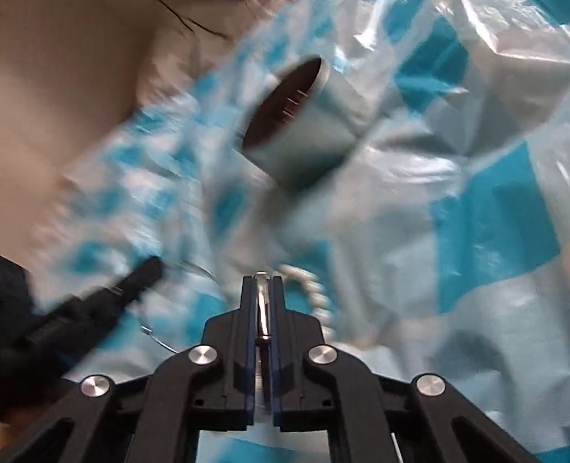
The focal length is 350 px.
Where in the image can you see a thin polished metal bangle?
[262,305]

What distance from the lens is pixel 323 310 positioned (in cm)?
16.6

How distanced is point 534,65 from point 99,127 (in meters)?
1.048

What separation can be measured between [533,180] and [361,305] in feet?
0.291

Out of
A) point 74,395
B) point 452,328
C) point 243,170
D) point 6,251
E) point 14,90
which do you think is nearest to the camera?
point 74,395

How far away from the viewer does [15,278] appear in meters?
0.209

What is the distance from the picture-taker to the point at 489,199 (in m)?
0.114

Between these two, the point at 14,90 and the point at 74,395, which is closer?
the point at 74,395

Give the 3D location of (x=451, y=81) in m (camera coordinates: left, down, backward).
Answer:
(-0.090, -0.077, -0.155)

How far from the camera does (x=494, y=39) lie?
125 mm

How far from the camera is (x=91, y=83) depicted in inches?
35.42

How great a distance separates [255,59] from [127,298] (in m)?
0.483

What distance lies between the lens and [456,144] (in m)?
0.147

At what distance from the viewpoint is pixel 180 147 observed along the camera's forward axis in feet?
1.881

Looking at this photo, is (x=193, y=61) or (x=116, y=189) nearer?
(x=116, y=189)

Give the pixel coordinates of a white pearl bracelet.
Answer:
[312,285]

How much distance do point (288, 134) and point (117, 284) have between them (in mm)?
152

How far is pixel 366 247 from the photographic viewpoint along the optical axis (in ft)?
0.534

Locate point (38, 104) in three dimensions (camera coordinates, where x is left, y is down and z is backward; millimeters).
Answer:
(723, -363, -768)
